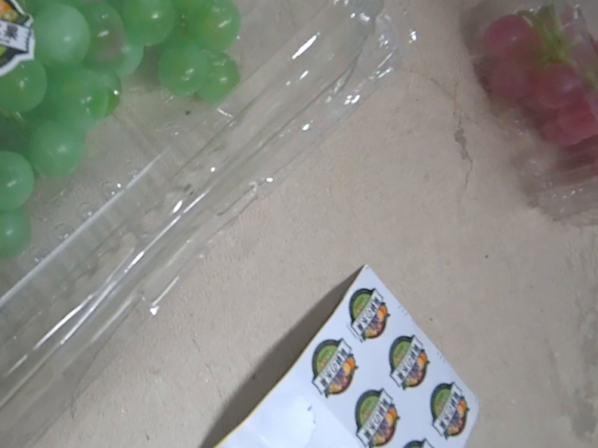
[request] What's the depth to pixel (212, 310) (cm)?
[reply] 19.8 cm
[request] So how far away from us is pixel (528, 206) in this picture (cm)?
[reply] 28.3 cm
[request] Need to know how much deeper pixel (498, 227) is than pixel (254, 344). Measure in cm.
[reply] 6.8 cm
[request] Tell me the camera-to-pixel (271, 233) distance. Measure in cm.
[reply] 21.6 cm
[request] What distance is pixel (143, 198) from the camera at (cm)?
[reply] 19.1 cm
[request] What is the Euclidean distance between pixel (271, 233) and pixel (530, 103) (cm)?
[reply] 14.0 cm
